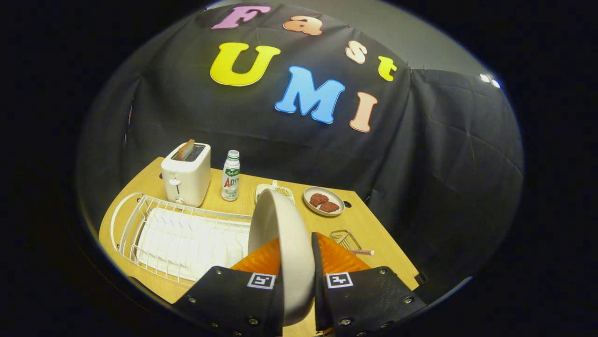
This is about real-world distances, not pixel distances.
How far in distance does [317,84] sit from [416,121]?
2.507ft

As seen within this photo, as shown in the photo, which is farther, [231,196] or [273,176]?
[273,176]

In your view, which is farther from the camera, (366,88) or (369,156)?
(369,156)

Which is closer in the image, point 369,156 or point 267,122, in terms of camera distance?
point 267,122

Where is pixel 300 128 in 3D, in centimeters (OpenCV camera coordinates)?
(-1.3, -28.6, 79.6)

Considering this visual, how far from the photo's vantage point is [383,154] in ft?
3.433

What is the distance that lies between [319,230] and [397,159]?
2.772 feet

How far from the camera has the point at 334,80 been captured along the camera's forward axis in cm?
70.4

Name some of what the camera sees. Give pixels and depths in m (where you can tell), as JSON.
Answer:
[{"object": "dish rack", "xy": [177, 234]}, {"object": "spoon", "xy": [361, 252]}, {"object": "basket", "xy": [345, 238], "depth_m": 0.475}, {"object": "plate", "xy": [285, 252]}]

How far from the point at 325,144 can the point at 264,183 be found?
456mm

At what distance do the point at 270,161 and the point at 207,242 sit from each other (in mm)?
604

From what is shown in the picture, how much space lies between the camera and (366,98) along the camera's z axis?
81.6 centimetres

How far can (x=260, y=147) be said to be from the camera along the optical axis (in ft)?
2.542

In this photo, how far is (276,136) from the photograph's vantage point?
77.6 centimetres

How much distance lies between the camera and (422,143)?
783 mm

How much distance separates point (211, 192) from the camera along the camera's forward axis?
1.637 feet

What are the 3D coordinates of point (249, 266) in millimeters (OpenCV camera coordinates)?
(-35, 68, 78)

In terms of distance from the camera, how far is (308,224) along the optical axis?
515mm
